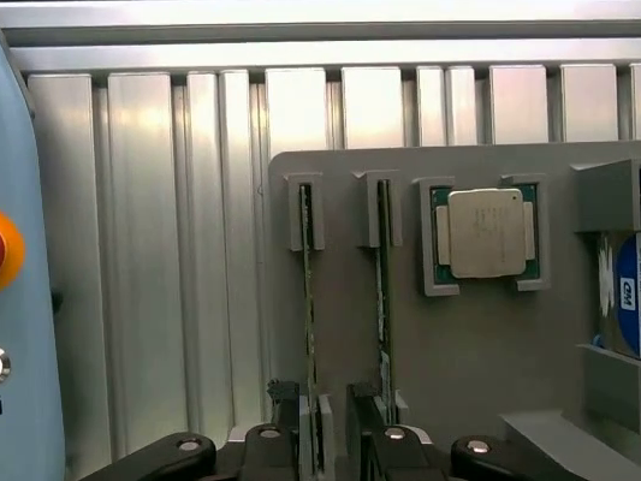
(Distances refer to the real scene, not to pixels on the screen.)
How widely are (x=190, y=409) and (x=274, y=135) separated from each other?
14.8 cm

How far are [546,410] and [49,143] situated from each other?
0.292 metres

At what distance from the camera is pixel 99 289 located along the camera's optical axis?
0.768ft

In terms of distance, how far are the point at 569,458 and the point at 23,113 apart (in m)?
0.280

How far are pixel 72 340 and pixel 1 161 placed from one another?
0.305 ft

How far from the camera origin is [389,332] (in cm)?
22.1

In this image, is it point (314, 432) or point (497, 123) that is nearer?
point (314, 432)

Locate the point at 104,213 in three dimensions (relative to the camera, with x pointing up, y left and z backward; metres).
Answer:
(0.014, 0.110, -0.237)

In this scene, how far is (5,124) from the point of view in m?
0.194

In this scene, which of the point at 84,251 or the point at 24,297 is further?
the point at 84,251

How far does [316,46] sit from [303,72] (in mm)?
16

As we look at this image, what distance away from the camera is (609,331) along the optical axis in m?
0.242

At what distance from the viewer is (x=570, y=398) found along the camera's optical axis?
0.833ft

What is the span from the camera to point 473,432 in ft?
0.812

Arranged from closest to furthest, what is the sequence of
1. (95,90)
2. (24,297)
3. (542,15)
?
(24,297) → (95,90) → (542,15)

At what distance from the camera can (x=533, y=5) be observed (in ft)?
0.852

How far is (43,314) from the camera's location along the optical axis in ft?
0.659

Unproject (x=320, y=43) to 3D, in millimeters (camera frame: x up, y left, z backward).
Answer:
(103, 0, -248)

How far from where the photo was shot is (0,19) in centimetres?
22.9

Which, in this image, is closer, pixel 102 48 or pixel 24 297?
pixel 24 297

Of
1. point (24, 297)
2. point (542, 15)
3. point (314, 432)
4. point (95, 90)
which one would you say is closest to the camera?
point (24, 297)

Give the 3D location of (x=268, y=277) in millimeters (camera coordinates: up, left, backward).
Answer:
(-19, 27, -245)

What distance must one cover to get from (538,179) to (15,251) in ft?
0.801
